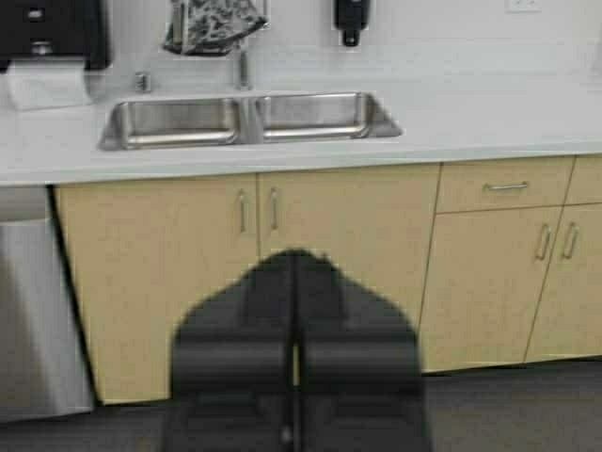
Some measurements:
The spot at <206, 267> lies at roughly 1.52 metres from the camera.
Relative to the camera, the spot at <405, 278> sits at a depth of 1.61 metres.
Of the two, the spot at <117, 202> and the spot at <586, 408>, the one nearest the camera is the spot at <117, 202>.
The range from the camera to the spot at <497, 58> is 1.93 metres.
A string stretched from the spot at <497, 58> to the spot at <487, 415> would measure 1.07 metres.
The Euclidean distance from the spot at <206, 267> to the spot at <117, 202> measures 0.27 metres.
